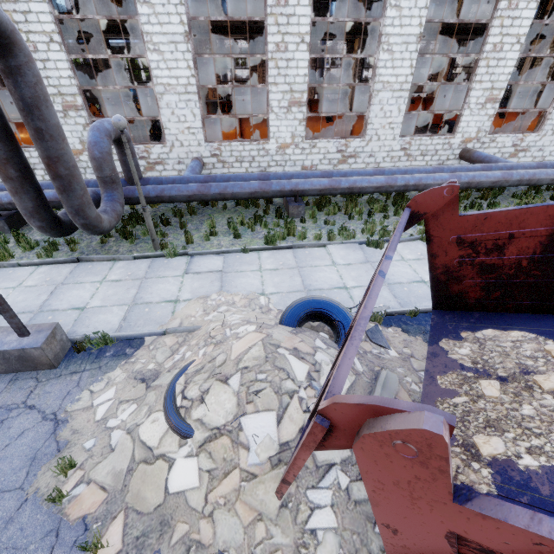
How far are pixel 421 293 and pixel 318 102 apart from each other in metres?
23.5

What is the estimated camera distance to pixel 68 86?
10.6 meters

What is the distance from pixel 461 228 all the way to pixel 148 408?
185 inches

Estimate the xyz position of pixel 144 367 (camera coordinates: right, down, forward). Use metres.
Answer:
(-2.31, 1.57, 4.82)

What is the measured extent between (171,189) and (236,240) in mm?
2758

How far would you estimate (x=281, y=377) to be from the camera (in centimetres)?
354

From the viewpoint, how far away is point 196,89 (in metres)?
11.2

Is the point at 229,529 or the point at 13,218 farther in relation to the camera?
the point at 13,218

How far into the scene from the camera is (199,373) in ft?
12.6

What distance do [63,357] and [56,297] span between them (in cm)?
215

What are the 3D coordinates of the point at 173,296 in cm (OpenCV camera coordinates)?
(-242, 46, 648)

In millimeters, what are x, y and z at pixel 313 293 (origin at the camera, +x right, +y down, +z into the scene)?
(866, 398, 6523)

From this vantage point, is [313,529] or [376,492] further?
[313,529]

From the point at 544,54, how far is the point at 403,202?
9.48m

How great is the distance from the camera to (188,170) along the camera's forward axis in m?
10.6

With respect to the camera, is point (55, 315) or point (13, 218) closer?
point (55, 315)

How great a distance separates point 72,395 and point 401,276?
7.23 metres

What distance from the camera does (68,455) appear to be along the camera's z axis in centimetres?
370

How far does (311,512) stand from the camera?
9.43 feet

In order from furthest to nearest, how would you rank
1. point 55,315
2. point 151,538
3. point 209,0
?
point 209,0 > point 55,315 > point 151,538

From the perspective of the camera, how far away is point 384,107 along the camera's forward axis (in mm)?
12258

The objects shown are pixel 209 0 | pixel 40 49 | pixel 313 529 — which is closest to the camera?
pixel 313 529

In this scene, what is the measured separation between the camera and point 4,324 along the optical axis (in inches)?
228
